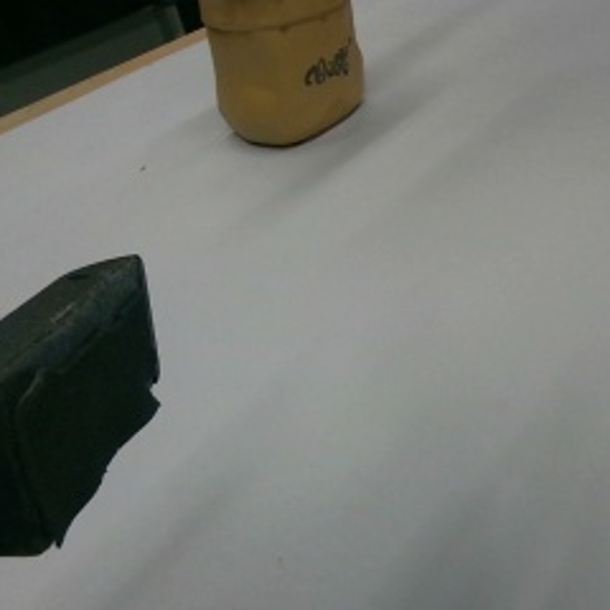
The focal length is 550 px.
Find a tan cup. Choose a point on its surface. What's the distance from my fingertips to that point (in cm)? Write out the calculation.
Where the fingertips would meet: pixel (387, 281), depth ≈ 10.8 cm
Tan cup: pixel (285, 64), depth ≈ 27.0 cm
Ahead = object depth - fingertip depth = 27.0 - 10.8 = 16.2 cm
Right of the fingertips ≈ -4.3 cm
Down from the fingertips ≈ -11.3 cm
Distance = sqrt(ahead^2 + right^2 + down^2) = sqrt(16.2^2 + (-4.3)^2 + (-11.3)^2) = 20.2 cm
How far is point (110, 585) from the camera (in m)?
0.139
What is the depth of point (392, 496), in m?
0.146
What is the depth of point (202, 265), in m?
0.233
